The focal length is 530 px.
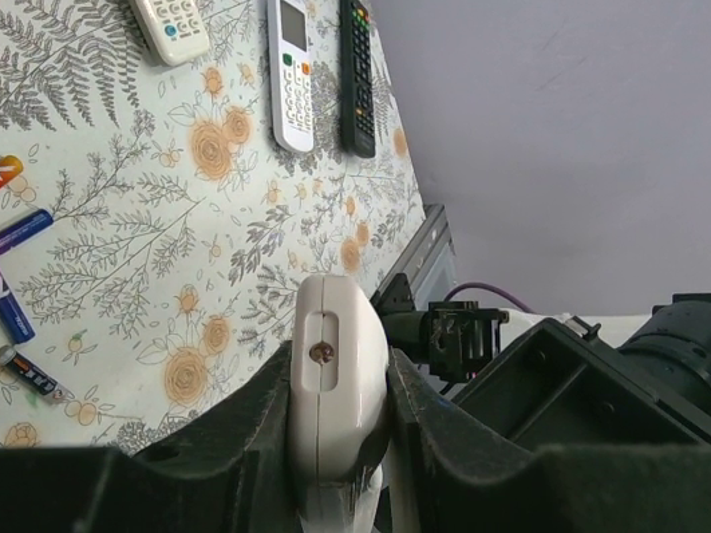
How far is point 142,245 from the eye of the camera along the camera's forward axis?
0.346m

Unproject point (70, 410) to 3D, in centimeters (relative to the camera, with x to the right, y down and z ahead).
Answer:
(-16.3, 8.2, 29.3)

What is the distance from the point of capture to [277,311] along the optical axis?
46.6 cm

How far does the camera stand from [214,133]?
0.412 metres

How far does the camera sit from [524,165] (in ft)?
2.451

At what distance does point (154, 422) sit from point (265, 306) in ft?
0.466

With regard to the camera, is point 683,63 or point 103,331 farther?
point 683,63

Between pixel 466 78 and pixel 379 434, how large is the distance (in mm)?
686

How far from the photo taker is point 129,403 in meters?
0.328

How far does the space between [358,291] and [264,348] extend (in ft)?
1.135

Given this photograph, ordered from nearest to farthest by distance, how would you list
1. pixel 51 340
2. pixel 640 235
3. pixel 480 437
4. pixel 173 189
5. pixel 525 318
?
pixel 480 437 < pixel 51 340 < pixel 173 189 < pixel 525 318 < pixel 640 235

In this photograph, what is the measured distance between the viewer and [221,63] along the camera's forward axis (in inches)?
16.68

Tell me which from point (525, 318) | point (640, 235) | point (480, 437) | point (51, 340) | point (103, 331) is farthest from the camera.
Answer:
point (640, 235)

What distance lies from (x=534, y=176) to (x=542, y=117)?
84mm

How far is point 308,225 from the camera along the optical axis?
51.9cm

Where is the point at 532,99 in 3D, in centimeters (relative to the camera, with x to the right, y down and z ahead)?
(23.1, -21.7, 69.7)

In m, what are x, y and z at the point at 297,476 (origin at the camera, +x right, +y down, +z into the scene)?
(-0.012, 0.042, 0.103)

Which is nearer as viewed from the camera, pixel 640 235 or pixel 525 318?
pixel 525 318

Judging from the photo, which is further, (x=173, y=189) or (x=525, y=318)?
(x=525, y=318)

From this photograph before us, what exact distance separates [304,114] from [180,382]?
262mm

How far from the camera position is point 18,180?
10.97 inches

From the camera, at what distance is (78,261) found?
12.01 inches

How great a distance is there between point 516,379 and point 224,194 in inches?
11.39
